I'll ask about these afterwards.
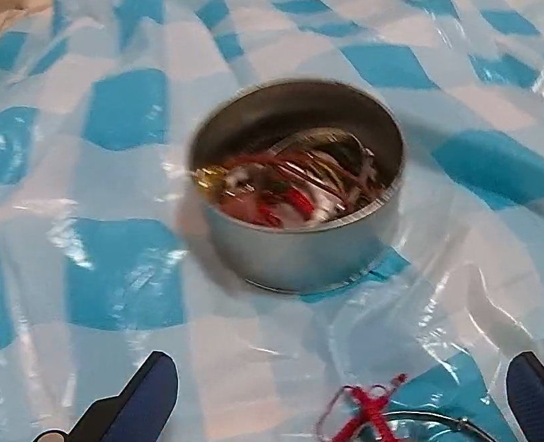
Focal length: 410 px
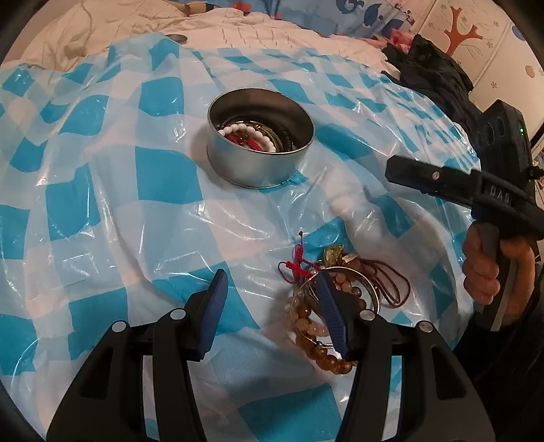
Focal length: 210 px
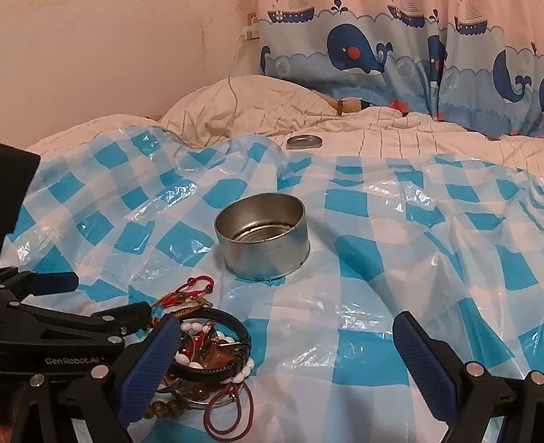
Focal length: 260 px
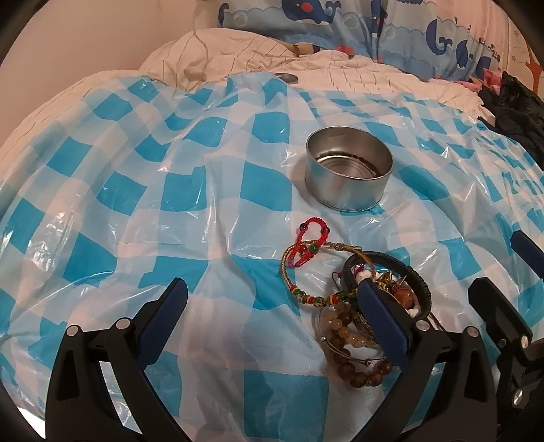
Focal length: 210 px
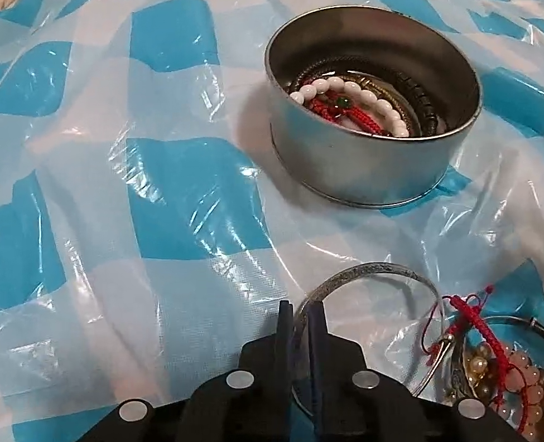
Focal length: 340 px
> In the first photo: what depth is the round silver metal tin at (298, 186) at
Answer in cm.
20.5cm.
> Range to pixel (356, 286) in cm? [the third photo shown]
22.2cm.
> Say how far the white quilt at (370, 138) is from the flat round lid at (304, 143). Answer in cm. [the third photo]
19.7cm.
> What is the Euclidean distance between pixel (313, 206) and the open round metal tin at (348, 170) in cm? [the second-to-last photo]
7.5cm.
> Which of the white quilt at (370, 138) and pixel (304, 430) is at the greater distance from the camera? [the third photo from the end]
The white quilt at (370, 138).
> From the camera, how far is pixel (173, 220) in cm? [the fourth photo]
20.8cm.
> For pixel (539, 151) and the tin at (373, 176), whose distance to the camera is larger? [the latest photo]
Pixel (539, 151).
